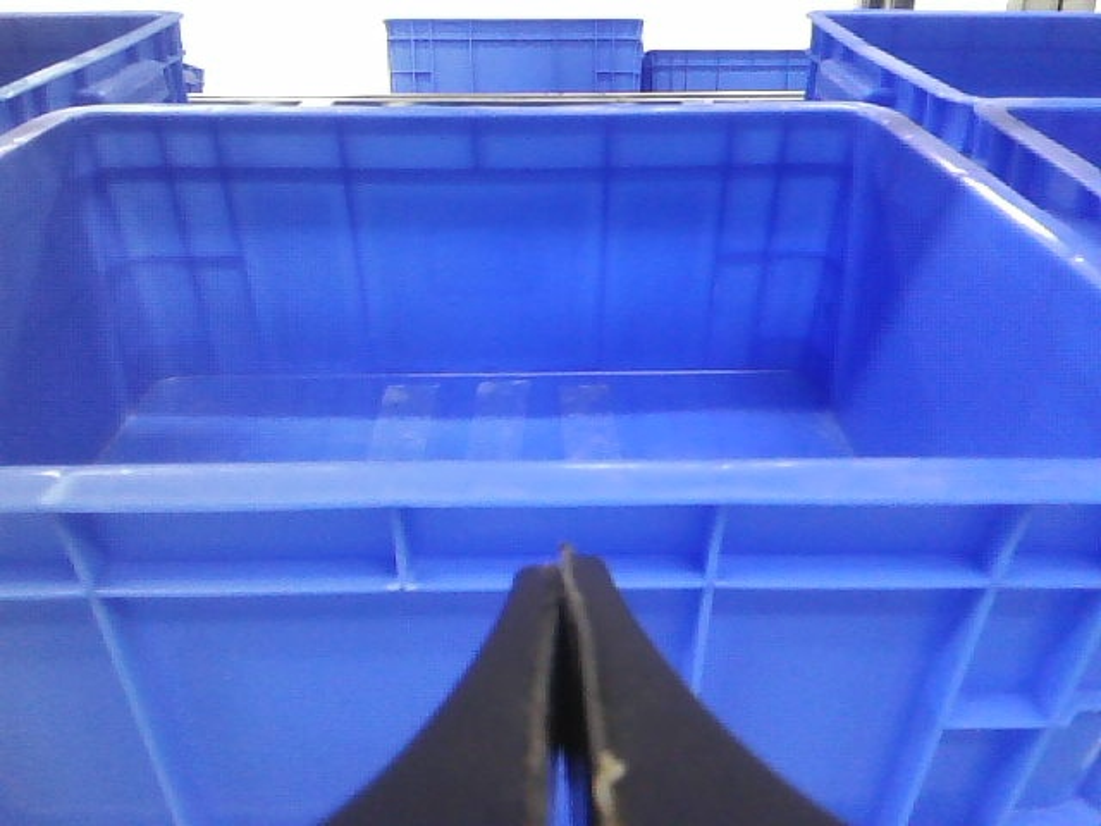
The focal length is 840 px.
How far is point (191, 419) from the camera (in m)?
0.455
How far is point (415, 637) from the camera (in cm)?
19.5
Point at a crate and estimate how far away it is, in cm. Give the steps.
Pixel: (437, 55)
Edge pixels: (389, 55), (642, 55)
Span in the image = 642 - 389 = 253 px
True span ≈ 34.5 cm
Depth = focal length × true span / span in the image = 840 × 34.5 / 253 = 114.5 cm
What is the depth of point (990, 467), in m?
0.170
